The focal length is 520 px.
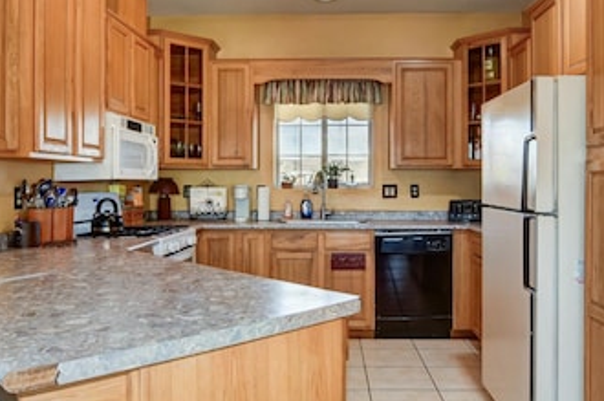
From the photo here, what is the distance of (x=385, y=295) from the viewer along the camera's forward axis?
4.11m

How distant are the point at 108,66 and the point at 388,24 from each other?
99.2 inches

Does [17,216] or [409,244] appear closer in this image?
[17,216]

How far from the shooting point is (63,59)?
2545 millimetres

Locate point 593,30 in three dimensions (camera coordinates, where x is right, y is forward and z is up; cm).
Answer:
(116, 193, 67)

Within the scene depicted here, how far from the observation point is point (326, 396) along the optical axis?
1.41 metres

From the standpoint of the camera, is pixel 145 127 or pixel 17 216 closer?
pixel 17 216

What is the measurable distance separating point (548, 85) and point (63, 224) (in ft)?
8.54

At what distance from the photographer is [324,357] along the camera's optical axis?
55.4 inches

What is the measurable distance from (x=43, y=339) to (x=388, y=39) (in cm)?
406

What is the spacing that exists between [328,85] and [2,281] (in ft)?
10.3

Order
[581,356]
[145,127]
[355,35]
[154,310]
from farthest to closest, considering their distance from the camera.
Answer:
[355,35], [145,127], [581,356], [154,310]

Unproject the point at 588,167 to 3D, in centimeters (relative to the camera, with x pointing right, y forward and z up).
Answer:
(119, 207, 14)

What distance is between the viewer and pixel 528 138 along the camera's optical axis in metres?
2.29

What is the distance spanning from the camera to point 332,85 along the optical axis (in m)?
4.47

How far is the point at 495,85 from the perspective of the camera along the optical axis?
4.11m

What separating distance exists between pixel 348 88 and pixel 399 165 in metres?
0.81

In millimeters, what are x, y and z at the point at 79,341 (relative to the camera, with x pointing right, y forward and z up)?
(-468, 1164, -293)

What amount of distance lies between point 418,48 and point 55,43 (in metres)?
3.13

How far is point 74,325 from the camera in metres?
1.30

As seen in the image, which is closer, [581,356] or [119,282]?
[119,282]

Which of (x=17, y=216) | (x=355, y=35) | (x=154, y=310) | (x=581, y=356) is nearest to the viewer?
(x=154, y=310)

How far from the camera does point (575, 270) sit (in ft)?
7.34
